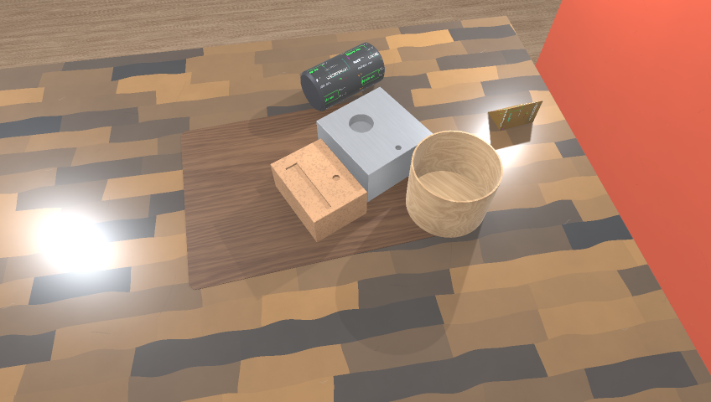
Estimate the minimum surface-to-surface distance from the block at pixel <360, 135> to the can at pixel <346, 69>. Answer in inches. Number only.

1.7

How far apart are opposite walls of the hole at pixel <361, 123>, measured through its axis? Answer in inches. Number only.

1.4

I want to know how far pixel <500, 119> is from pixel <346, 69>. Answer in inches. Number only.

9.7

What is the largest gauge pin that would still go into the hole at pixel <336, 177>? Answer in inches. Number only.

0.4

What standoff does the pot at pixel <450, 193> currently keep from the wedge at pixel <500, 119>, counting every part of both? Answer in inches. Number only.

4.3

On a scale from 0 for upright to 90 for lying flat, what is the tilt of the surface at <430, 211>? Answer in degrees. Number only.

0

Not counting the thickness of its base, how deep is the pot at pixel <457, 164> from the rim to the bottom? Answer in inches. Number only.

3.3

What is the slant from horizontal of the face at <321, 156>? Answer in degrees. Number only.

0

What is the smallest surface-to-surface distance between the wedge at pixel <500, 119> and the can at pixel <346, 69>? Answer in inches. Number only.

6.9

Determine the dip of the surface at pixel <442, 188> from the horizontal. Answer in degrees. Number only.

0

